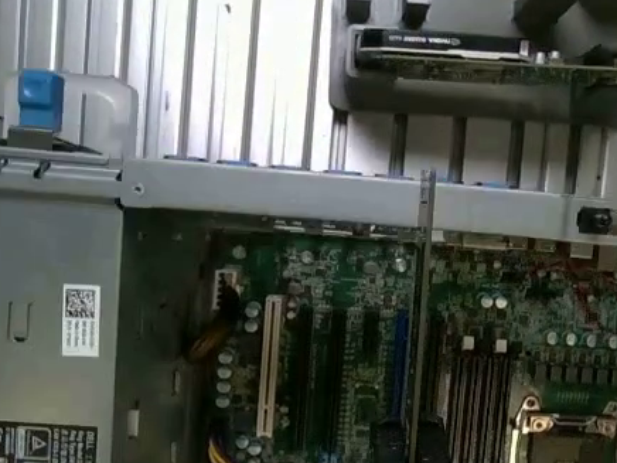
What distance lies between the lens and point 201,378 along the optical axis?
339mm

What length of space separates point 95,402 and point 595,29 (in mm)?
361

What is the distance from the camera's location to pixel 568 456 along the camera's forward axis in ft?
1.107

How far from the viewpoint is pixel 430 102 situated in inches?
14.36

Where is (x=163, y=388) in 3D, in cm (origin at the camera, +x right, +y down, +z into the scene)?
(-6.9, 7.6, 27.0)

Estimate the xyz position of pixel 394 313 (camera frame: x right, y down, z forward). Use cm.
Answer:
(5.4, 5.2, 34.6)

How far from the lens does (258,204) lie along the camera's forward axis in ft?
0.654

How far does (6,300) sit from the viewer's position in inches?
8.07

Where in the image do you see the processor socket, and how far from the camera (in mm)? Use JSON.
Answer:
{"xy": [569, 442], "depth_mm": 338}

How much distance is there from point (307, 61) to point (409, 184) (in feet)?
0.645

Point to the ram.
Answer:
(422,272)

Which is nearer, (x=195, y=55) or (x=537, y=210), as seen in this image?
(x=537, y=210)

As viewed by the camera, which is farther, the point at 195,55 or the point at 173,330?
the point at 195,55

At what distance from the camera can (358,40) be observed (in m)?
0.304

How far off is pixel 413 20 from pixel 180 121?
160 millimetres

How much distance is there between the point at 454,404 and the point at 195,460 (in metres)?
0.163

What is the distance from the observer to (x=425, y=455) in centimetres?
12.4

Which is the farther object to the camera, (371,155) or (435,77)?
(371,155)

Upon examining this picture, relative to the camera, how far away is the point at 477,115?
0.365 m
